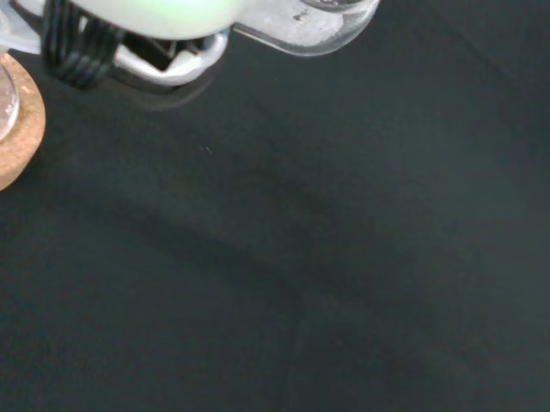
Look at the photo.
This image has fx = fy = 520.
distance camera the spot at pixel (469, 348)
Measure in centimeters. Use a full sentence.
The distance between the lens and the spot at pixel (469, 348) is 47.0cm.
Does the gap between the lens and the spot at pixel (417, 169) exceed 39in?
no
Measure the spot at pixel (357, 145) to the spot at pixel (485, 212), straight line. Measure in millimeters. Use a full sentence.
The Euclidean distance from the spot at pixel (357, 145) to the spot at pixel (485, 212) measures 190mm.
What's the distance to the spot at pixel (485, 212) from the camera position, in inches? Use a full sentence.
The spot at pixel (485, 212) has a depth from the camera of 22.2in.
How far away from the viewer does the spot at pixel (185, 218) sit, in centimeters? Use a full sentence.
The spot at pixel (185, 218) is at a depth of 33.3cm.
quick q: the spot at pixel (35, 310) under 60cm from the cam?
yes
